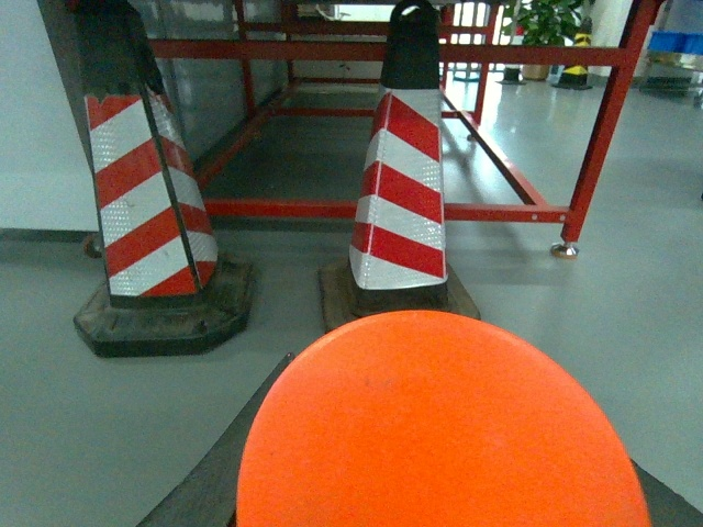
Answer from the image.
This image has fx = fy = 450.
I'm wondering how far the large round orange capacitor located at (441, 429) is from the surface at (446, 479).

Close to 0.8 cm.

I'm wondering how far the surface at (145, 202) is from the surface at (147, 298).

Close to 21.1 cm.

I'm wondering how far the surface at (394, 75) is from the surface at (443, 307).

Close to 50.8 cm.

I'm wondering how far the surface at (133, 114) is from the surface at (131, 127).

Close to 2.4 cm.

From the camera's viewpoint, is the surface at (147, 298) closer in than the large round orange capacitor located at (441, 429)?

No

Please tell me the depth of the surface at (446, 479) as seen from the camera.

The camera is 7.2 cm from the surface at (446, 479).

